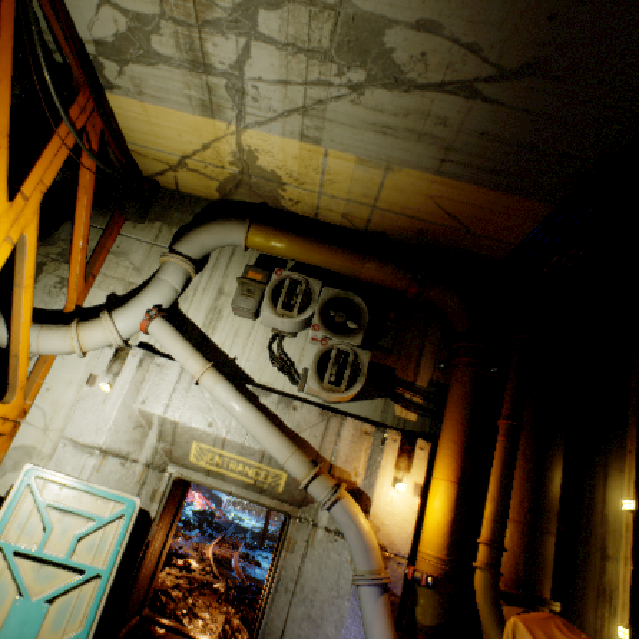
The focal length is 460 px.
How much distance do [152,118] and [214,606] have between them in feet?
30.5

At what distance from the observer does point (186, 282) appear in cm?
740

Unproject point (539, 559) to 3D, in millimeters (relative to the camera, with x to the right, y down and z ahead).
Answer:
(2628, 2916, 5980)

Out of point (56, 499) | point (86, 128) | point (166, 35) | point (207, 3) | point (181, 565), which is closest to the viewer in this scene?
point (207, 3)

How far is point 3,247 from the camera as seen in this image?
522 centimetres

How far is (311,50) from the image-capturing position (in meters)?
4.98

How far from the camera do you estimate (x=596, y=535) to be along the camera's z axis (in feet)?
21.2

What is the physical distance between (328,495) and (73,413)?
12.7 feet

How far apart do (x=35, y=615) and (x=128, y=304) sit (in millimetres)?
4095

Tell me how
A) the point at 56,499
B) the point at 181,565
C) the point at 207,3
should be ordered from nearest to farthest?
the point at 207,3
the point at 56,499
the point at 181,565

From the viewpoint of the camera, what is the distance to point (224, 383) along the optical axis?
262 inches

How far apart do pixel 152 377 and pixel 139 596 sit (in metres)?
3.70

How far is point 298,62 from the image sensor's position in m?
5.15

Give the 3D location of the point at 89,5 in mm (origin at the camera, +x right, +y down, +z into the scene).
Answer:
(-2714, -3702, 5048)

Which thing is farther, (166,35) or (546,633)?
(166,35)

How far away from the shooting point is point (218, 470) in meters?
6.92

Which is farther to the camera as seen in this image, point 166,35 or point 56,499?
point 56,499

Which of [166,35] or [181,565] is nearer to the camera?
[166,35]

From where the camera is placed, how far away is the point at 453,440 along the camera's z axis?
6667mm

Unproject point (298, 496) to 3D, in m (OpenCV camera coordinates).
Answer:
(-0.34, 2.64, 6.90)

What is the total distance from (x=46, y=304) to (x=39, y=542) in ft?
12.5

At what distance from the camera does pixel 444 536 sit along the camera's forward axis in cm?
620

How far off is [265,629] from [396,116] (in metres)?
6.97
